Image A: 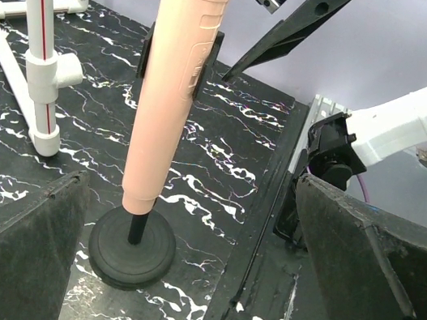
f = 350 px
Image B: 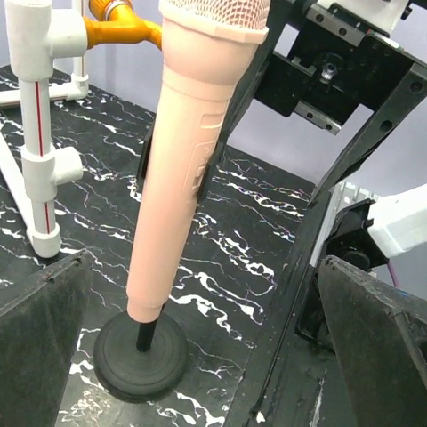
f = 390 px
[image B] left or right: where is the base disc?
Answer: Left.
